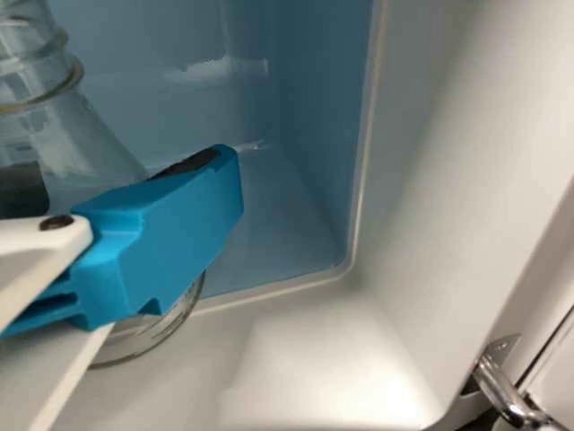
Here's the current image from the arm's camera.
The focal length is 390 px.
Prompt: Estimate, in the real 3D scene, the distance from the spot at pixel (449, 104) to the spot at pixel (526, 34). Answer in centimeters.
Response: 2.6 cm

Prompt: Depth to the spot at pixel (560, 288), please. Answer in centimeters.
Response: 10.7 cm

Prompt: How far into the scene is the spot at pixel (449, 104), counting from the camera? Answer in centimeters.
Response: 10.7 cm

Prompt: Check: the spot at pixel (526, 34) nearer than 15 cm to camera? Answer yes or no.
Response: yes

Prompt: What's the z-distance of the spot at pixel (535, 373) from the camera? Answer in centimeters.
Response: 12.2 cm

